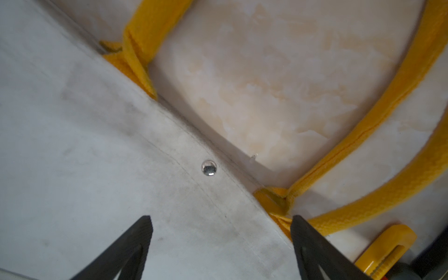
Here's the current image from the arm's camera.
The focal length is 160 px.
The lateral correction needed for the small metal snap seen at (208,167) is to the left.
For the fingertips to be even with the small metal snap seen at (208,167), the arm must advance 3.8 centimetres.
